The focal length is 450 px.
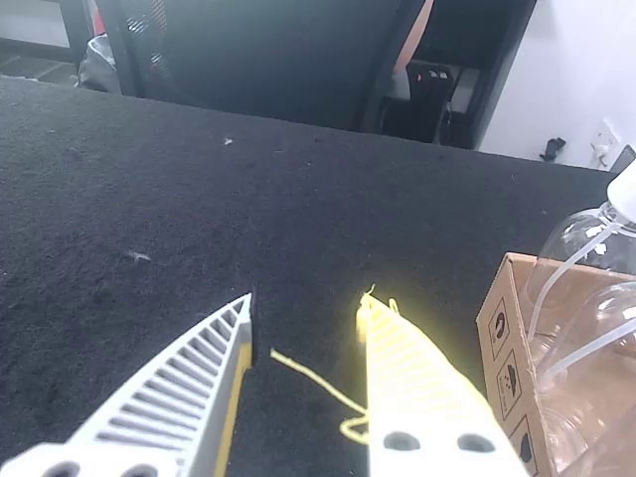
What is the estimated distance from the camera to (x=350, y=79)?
0.584 metres

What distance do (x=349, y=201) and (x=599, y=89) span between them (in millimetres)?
1290

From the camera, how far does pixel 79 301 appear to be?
9.33 inches

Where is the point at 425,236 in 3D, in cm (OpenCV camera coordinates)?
(8.1, 0.2, 30.6)

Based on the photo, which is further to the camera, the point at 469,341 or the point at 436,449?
the point at 469,341

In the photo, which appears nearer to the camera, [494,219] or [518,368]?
[518,368]

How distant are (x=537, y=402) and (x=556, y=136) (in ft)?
4.745

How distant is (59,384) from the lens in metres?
0.201

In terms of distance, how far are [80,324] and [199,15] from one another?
1.516ft

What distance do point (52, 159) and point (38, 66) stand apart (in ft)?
4.846

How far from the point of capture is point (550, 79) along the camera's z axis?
1.304m

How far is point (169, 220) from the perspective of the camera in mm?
295

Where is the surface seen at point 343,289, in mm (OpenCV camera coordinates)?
(21, 33, 261)

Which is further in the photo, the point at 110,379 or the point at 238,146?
the point at 238,146

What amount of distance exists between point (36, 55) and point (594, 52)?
1753mm

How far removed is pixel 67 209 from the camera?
0.294 metres

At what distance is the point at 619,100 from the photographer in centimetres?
123.0

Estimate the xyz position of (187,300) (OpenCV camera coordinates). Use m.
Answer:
(-0.064, 0.037, 0.243)

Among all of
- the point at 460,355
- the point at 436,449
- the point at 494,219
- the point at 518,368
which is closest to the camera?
the point at 436,449

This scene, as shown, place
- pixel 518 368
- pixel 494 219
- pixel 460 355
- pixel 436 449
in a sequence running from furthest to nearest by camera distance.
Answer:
pixel 494 219
pixel 460 355
pixel 518 368
pixel 436 449

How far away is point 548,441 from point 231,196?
0.775 ft

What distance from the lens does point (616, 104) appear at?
123.9cm

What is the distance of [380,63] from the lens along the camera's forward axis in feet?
1.853
